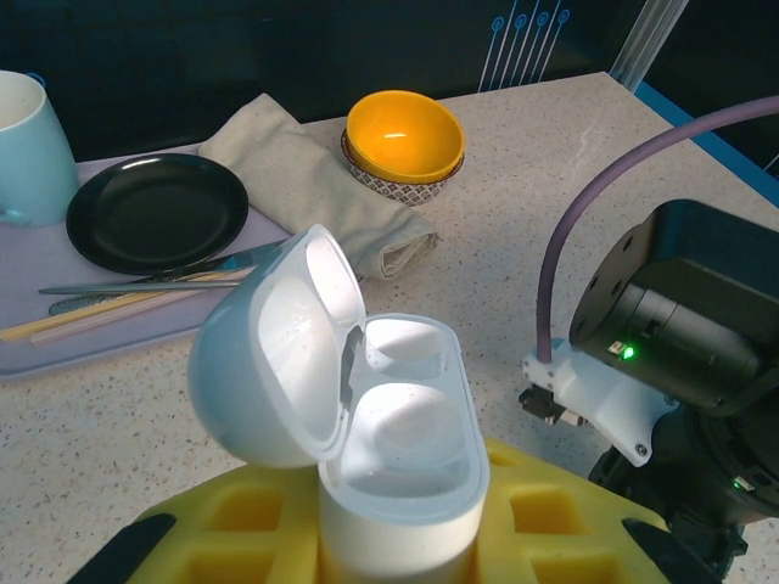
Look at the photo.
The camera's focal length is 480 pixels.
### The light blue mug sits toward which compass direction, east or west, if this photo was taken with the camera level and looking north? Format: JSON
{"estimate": "west"}

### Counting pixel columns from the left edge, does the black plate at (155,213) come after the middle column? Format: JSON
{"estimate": "no"}

